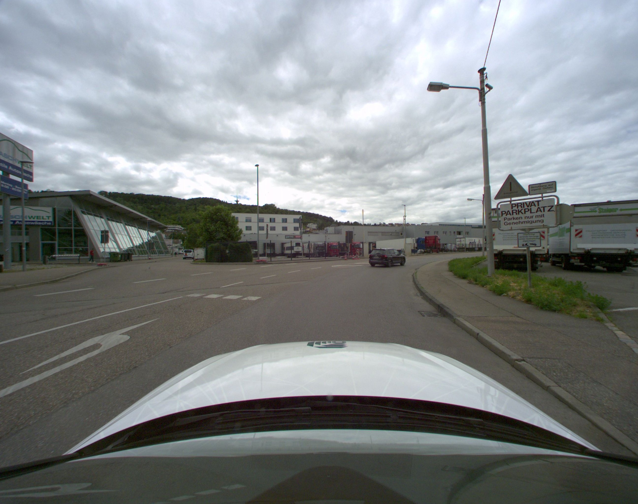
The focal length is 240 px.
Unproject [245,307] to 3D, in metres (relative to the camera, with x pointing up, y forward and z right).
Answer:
(-1.49, 6.26, -2.04)

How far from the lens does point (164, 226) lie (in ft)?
240

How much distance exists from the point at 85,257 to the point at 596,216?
1939 inches

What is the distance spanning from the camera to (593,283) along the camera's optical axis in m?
8.51

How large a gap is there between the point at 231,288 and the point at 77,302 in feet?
14.0

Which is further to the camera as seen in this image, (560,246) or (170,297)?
(560,246)

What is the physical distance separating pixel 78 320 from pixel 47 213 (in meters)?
38.7

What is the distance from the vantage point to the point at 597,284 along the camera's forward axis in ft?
27.0

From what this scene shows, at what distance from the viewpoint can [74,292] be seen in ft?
26.8

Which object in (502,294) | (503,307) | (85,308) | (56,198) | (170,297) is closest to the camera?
(503,307)

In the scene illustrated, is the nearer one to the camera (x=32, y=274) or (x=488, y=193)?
(x=488, y=193)

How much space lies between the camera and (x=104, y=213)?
130 ft

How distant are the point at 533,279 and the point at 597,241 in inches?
349

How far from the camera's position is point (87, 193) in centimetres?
3131

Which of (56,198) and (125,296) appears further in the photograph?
(56,198)

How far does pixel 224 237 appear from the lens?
1444 inches

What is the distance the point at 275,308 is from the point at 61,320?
4.56 metres

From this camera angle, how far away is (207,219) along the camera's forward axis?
36.6 m

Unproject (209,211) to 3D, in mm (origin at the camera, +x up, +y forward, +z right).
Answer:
(6208, 37847, -18106)

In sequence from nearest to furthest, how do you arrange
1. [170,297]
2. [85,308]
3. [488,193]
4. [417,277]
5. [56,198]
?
[85,308] < [170,297] < [488,193] < [417,277] < [56,198]

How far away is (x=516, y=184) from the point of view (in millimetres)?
7371

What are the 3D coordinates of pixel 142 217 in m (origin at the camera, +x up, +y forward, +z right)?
(7.07, 52.46, -39.87)

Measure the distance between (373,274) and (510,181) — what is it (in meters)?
8.59
